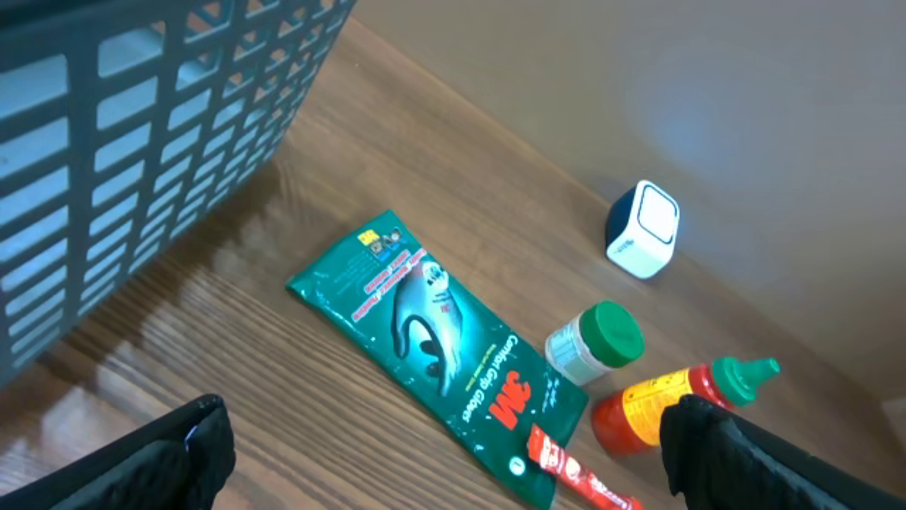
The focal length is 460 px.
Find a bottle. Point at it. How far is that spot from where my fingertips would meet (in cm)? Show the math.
Where the fingertips would meet: at (450, 418), depth ≈ 9.5 cm
Bottle: at (596, 344), depth ≈ 44.4 cm
Ahead = object depth − fingertip depth = 44.4 − 9.5 = 34.9 cm
Right of the fingertips ≈ 13.8 cm
Down from the fingertips ≈ 5.2 cm
Straight-line distance = √(ahead² + right² + down²) = √(34.9² + 13.8² + 5.2²) = 37.9 cm
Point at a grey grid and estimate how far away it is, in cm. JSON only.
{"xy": [121, 165], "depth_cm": 20.0}
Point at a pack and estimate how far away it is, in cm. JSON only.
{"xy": [375, 284], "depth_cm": 41.1}
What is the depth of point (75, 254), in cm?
22.0
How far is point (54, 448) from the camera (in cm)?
25.6
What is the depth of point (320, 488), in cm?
31.4
